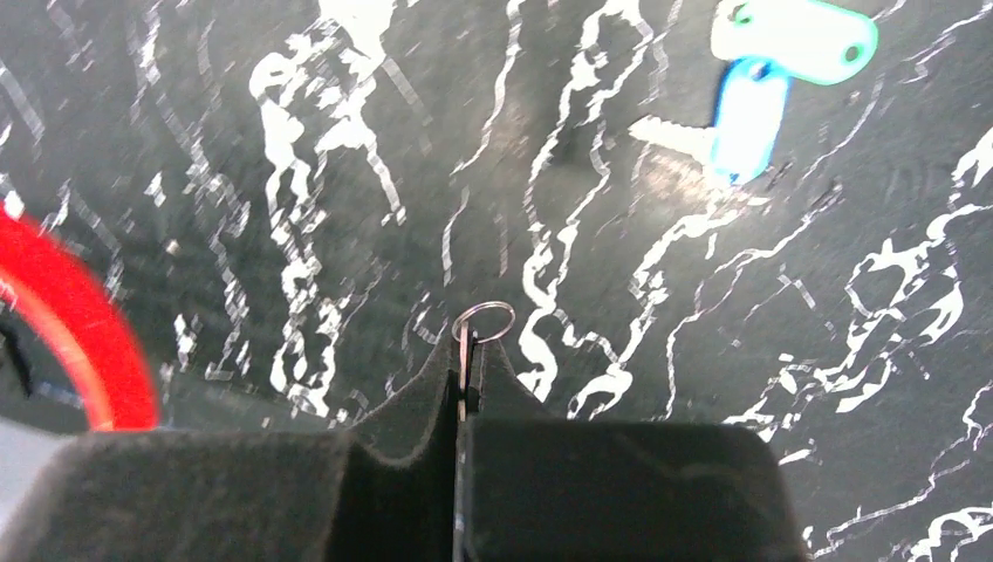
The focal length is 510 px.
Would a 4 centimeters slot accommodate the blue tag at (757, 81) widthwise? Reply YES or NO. YES.
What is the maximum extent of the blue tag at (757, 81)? 4.8 centimeters.
